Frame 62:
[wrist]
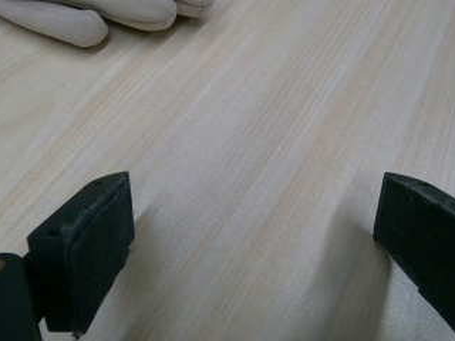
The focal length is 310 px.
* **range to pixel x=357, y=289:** 10cm.
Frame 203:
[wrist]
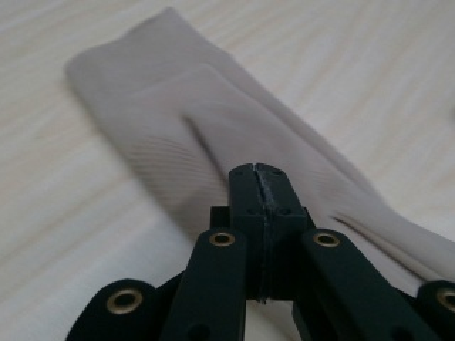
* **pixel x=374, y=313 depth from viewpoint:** 5cm.
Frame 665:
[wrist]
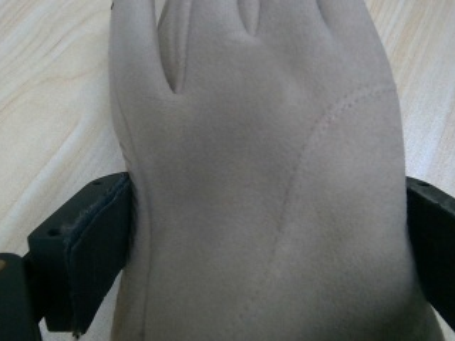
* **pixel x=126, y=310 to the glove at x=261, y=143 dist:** 6cm.
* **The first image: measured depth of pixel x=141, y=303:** 10cm.
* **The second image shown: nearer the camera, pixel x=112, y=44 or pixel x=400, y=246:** Pixel x=400, y=246.
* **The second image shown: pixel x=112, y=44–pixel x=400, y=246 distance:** 20cm.
